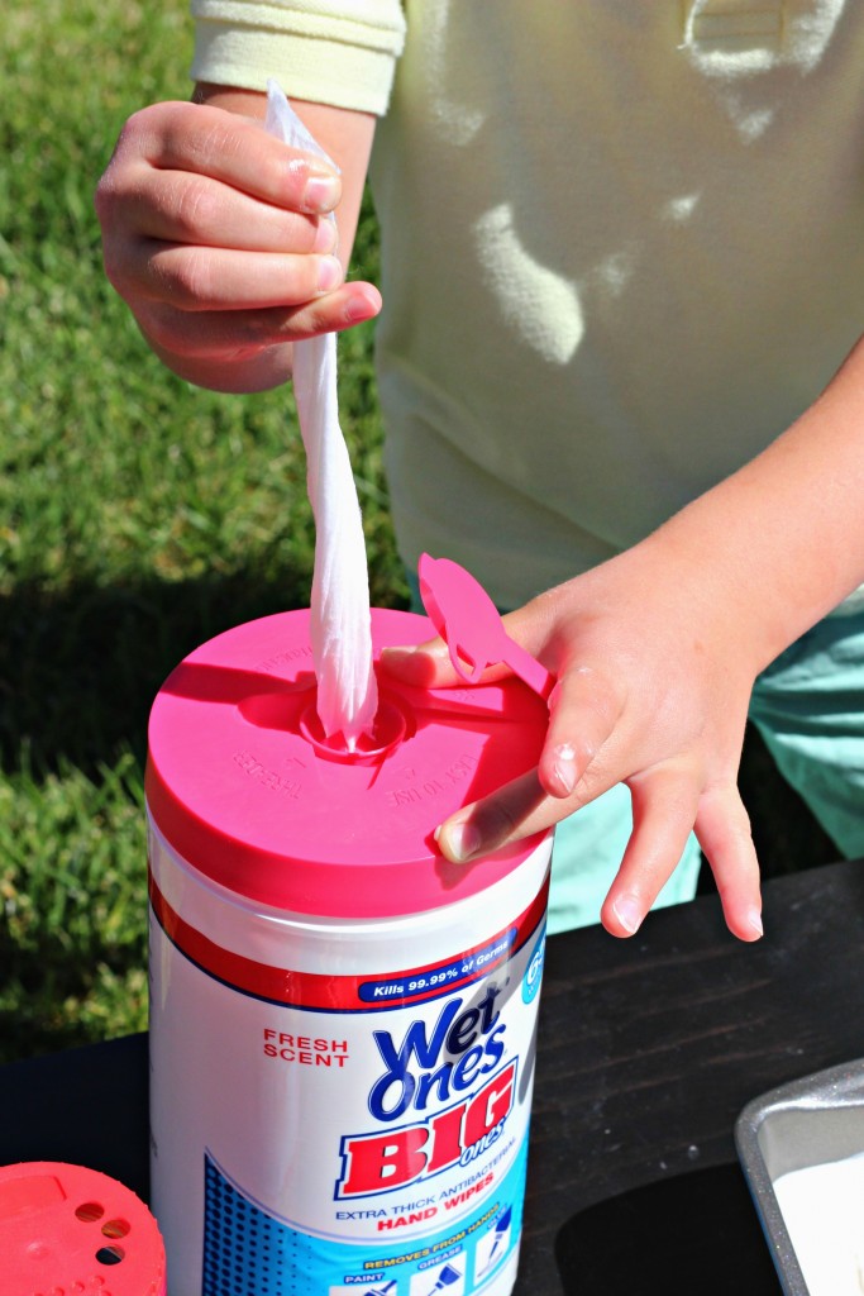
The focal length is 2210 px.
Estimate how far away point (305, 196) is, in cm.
62.7
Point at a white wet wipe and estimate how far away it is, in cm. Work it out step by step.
Pixel: (333, 517)
Endpoints: (271, 81), (354, 744)
Size in the image = sqrt((354 - 271)^2 + (744 - 81)^2) = 668 px
Real size ≈ 18.0 cm
Depth = focal length * real size / size in the image = 2210 * 18.0 / 668 = 59.6 cm
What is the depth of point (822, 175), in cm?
89.1
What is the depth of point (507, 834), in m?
0.564
